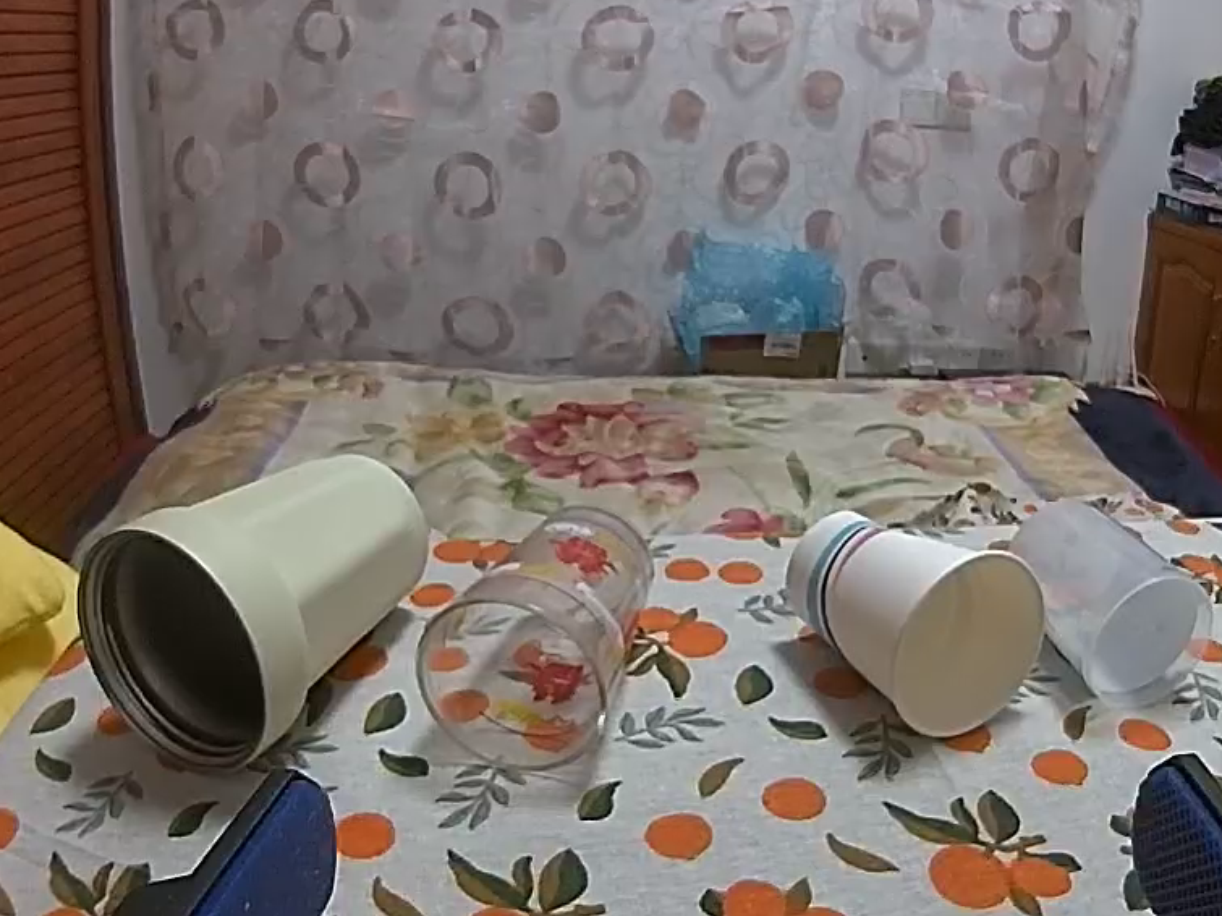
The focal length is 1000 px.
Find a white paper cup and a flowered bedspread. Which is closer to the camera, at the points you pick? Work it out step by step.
White paper cup: pixel (916, 620), depth ~ 32.3 cm
Flowered bedspread: pixel (659, 428), depth ~ 139.4 cm
Depths: 32.3 < 139.4
Answer: white paper cup
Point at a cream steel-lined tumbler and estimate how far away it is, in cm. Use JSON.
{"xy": [251, 599], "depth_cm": 28.4}
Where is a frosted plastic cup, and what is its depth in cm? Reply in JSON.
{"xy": [1111, 599], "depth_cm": 35.3}
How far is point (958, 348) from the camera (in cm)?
229.6
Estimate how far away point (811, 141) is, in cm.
213.2
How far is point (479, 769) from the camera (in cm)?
32.3
